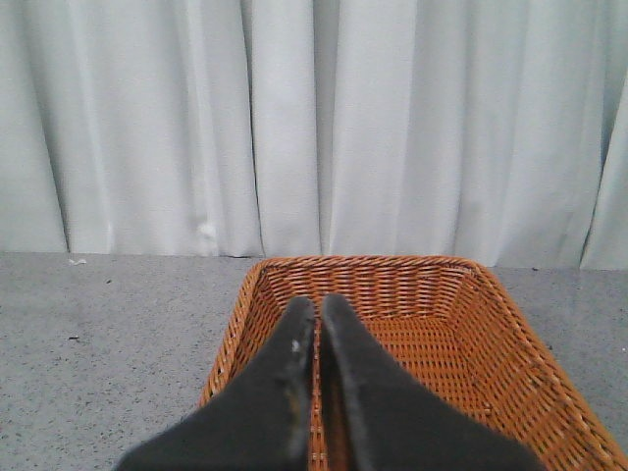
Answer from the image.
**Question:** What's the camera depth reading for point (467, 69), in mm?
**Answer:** 599

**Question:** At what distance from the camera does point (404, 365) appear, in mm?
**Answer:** 430

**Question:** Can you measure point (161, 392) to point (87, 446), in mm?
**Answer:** 70

